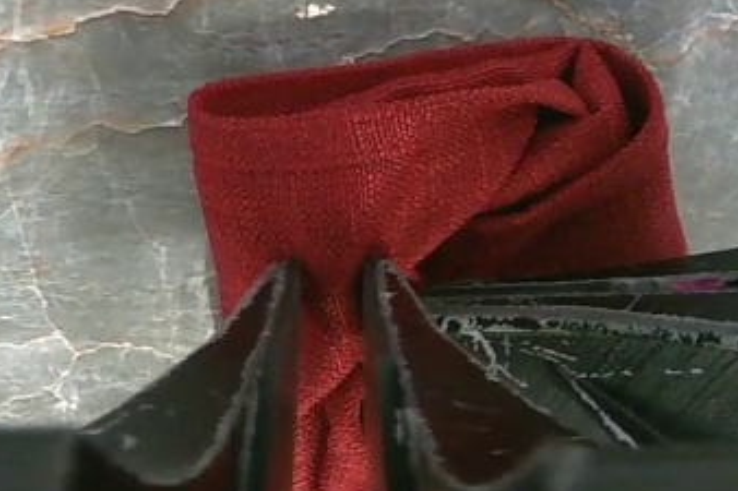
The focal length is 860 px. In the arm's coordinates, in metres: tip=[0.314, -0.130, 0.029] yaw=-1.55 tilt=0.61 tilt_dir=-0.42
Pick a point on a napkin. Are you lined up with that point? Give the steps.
Napkin: pixel (437, 162)
Going straight down, the gripper lands at: (330, 282)
Offset right in the picture ≈ 0.015 m
Offset up in the picture ≈ 0.023 m
Picture right, in the arm's axes = (cos(yaw), sin(yaw)) = (cos(-1.55), sin(-1.55)) = (0.021, -1.000)
Picture up, in the arm's axes = (-sin(yaw), cos(yaw)) = (1.000, 0.021)
Move = offset right * picture right + offset up * picture up = 0.015 * (0.021, -1.000) + 0.023 * (1.000, 0.021) = (0.023, -0.015) m
New position = tip + move = (0.314, -0.130) + (0.023, -0.015) = (0.337, -0.145) m
Length of the move = sqrt(0.023^2 + (-0.015)^2) = 0.027 m
Lined up (within 0.02 m)? 0.027 >= 0.02, so no
